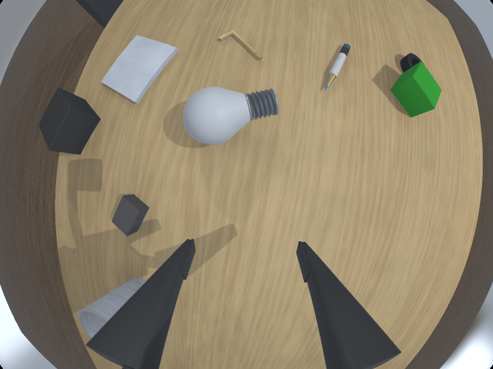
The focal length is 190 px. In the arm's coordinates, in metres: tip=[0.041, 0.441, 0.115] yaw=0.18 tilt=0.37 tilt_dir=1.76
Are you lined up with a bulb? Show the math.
Bulb: pixel (224, 113)
Going straight down, the gripper lands at: (246, 225)
Offset right in the picture ≈ -0.018 m
Offset up in the picture ≈ 0.098 m
Picture right, in the arm's axes = (cos(yaw), sin(yaw)) = (cos(0.18), sin(0.18)) = (0.984, 0.179)
Picture up, in the arm's axes = (-sin(yaw), cos(yaw)) = (-0.179, 0.984)
Move = offset right × picture right + offset up × picture up = -0.018 × (0.984, 0.179) + 0.098 × (-0.179, 0.984) = (-0.035, 0.093) m
Target = tip + move = (0.041, 0.441) + (-0.035, 0.093) = (0.006, 0.534) m
Distance to move = √((-0.035)² + 0.093²) = 0.099 m
Lined up (within 0.02 m)? 0.099 ≥ 0.02, so no
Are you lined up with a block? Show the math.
Block: pixel (129, 214)
Going straight down, the gripper lands at: (246, 225)
Offset right in the picture ≈ -0.120 m
Offset up in the picture ≈ 0.010 m
Picture right, in the arm's axes = (cos(yaw), sin(yaw)) = (cos(0.18), sin(0.18)) = (0.984, 0.179)
Picture up, in the arm's axes = (-sin(yaw), cos(yaw)) = (-0.179, 0.984)
Move = offset right × picture right + offset up × picture up = -0.120 × (0.984, 0.179) + 0.010 × (-0.179, 0.984) = (-0.120, -0.012) m
Target = tip + move = (0.041, 0.441) + (-0.120, -0.012) = (-0.079, 0.429) m
Distance to move = √((-0.120)² + (-0.012)²) = 0.121 m
Lined up (within 0.02 m)? 0.121 ≥ 0.02, so no
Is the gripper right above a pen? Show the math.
Pen: pixel (337, 64)
Going straight down, the gripper lands at: (246, 225)
Offset right in the picture ≈ 0.103 m
Offset up in the picture ≈ 0.185 m
Picture right, in the arm's axes = (cos(yaw), sin(yaw)) = (cos(0.18), sin(0.18)) = (0.984, 0.179)
Picture up, in the arm's axes = (-sin(yaw), cos(yaw)) = (-0.179, 0.984)
Move = offset right × picture right + offset up × picture up = 0.103 × (0.984, 0.179) + 0.185 × (-0.179, 0.984) = (0.068, 0.200) m
Target = tip + move = (0.041, 0.441) + (0.068, 0.200) = (0.109, 0.641) m
Distance to move = √(0.068² + 0.200²) = 0.211 m
Lined up (within 0.02 m)? 0.211 ≥ 0.02, so no
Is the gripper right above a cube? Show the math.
Cube: pixel (68, 123)
Going straight down, the gripper lands at: (246, 225)
Offset right in the picture ≈ -0.204 m
Offset up in the picture ≈ 0.108 m
Picture right, in the arm's axes = (cos(yaw), sin(yaw)) = (cos(0.18), sin(0.18)) = (0.984, 0.179)
Picture up, in the arm's axes = (-sin(yaw), cos(yaw)) = (-0.179, 0.984)
Move = offset right × picture right + offset up × picture up = -0.204 × (0.984, 0.179) + 0.108 × (-0.179, 0.984) = (-0.220, 0.070) m
Target = tip + move = (0.041, 0.441) + (-0.220, 0.070) = (-0.179, 0.511) m
Distance to move = √((-0.220)² + 0.070²) = 0.231 m
Lined up (within 0.02 m)? 0.231 ≥ 0.02, so no
